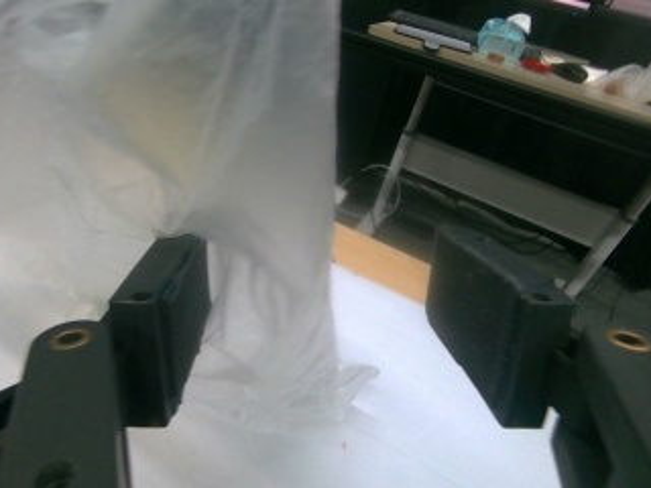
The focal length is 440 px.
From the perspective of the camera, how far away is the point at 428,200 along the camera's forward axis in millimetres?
2017

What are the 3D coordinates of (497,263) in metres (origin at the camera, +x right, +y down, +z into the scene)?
(0.032, 0.004, 0.087)

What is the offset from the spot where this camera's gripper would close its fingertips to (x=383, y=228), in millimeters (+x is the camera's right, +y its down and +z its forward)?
(222, -66, 1641)

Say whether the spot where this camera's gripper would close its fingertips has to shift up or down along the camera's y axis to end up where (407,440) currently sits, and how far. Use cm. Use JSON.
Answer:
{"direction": "down", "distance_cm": 12.3}

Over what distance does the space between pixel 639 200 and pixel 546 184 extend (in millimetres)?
264

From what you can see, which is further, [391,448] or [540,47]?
[540,47]

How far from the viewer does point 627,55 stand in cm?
129.5

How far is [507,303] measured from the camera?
81 mm

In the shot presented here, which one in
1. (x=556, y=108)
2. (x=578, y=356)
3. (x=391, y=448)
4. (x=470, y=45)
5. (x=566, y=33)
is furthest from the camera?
(x=566, y=33)

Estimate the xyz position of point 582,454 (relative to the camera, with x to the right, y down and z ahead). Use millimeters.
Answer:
(38, 32, 70)

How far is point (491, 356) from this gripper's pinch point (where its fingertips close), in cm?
4.5

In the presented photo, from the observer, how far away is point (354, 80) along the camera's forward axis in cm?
169.7

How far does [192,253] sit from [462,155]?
65.00 inches

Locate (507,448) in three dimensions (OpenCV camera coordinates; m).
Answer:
(0.123, 0.139, 0.312)

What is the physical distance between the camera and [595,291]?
1746 mm

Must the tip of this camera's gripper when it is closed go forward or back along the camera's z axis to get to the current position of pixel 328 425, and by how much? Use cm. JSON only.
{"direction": "forward", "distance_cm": 17.5}

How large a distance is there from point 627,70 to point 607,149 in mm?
416

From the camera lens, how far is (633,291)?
182.5 cm

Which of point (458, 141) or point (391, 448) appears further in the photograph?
point (458, 141)

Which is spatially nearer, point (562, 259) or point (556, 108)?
point (556, 108)

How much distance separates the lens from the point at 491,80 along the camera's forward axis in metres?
0.988

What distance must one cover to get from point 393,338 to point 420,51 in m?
0.859

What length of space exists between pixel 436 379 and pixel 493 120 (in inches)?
55.29

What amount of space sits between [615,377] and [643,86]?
1265 millimetres

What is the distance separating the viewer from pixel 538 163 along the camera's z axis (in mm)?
1578

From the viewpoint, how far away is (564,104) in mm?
971

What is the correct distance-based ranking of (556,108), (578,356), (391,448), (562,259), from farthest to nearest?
(562,259), (556,108), (391,448), (578,356)
